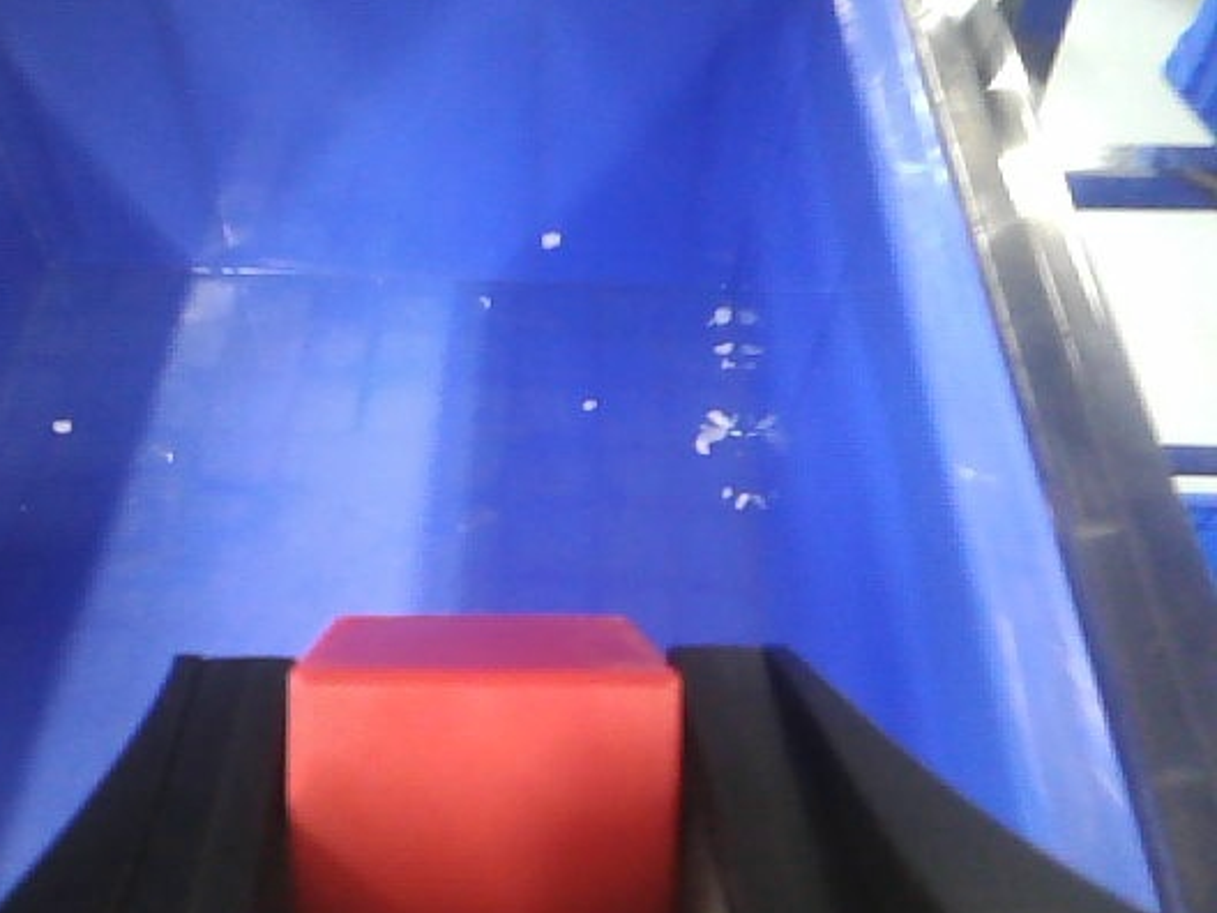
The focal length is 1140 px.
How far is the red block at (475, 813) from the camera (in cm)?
9.5
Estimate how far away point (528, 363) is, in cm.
48.0
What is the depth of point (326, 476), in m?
0.445
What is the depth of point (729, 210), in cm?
47.1
